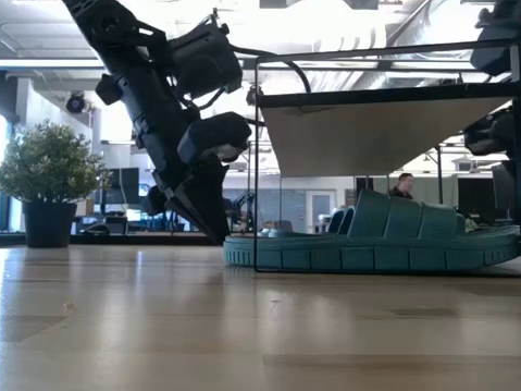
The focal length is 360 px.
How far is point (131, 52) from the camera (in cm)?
37.9
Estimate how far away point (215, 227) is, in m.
0.372
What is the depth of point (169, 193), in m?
0.402
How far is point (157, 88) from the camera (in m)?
0.372
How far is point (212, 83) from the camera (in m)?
0.391
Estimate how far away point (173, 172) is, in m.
0.403
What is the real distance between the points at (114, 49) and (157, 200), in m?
0.171
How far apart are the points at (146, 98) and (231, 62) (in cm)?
9.9
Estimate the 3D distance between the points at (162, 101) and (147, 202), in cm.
13.0
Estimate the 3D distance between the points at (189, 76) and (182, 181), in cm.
11.2
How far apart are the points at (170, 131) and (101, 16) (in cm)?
13.5
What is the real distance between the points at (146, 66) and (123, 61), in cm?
3.0
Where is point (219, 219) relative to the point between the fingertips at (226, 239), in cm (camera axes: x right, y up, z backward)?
-0.8, 2.2, 0.8
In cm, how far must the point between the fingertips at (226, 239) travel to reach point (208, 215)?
3.6
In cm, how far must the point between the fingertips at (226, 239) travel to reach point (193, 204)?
5.5
